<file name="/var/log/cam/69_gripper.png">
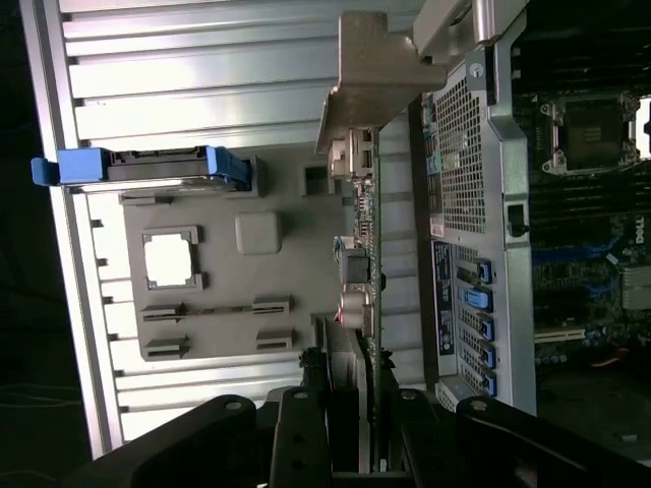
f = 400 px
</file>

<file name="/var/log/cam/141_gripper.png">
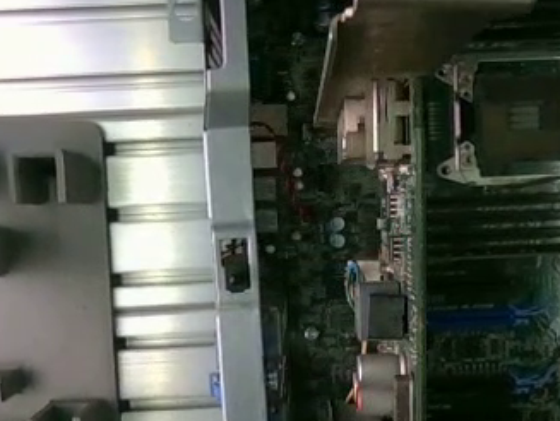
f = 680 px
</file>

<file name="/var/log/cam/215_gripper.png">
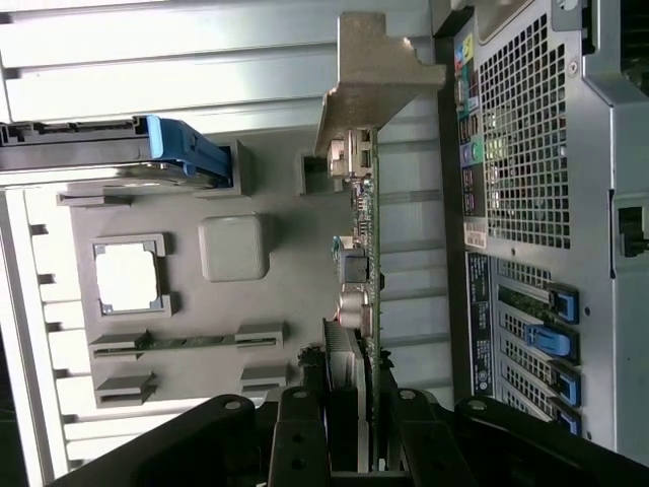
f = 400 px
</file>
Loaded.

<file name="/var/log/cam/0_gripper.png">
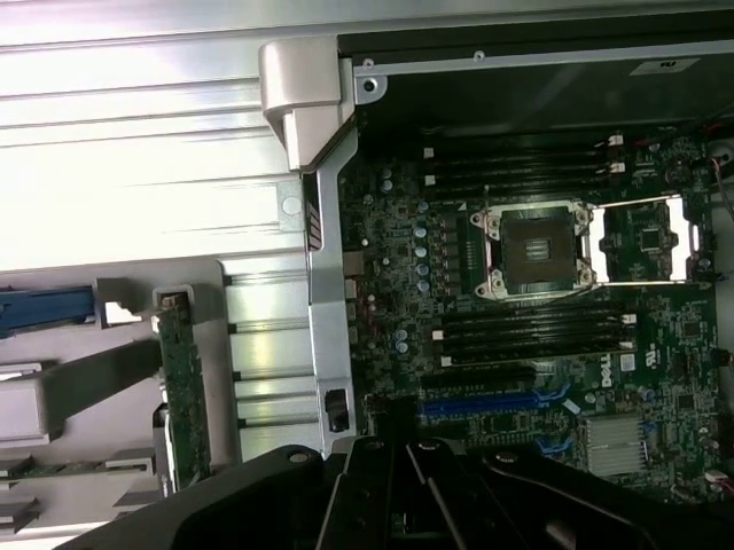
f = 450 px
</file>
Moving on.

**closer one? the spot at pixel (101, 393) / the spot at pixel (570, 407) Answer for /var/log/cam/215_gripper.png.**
the spot at pixel (570, 407)

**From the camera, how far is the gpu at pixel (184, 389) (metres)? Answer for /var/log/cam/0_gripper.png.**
0.311 meters

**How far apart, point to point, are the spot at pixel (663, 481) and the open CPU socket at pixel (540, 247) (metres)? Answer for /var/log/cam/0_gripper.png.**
0.216 meters

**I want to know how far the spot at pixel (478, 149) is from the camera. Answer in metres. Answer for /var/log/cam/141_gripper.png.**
0.391 meters

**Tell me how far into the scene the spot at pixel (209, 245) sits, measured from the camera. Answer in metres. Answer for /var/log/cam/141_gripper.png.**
0.417 meters

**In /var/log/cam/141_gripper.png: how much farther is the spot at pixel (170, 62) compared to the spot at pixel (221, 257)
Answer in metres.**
0.169 meters

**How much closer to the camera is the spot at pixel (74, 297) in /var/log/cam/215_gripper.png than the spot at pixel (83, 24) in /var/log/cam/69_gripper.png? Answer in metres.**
0.065 meters

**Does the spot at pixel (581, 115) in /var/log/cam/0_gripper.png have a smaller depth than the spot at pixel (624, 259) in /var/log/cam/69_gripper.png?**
yep

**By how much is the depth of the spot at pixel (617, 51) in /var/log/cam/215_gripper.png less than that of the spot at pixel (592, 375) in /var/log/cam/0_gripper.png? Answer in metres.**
0.193 meters

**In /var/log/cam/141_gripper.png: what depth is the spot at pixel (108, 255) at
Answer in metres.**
0.421 meters

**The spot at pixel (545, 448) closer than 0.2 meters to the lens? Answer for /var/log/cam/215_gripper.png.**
yep

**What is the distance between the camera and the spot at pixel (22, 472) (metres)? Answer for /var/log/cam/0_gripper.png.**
0.350 meters

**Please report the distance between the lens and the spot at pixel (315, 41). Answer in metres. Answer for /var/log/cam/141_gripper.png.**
0.396 meters

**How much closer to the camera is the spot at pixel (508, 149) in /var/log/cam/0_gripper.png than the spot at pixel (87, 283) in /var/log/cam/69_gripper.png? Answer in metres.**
0.065 meters

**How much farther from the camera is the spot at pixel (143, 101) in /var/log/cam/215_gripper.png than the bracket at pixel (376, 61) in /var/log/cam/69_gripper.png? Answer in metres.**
0.217 meters

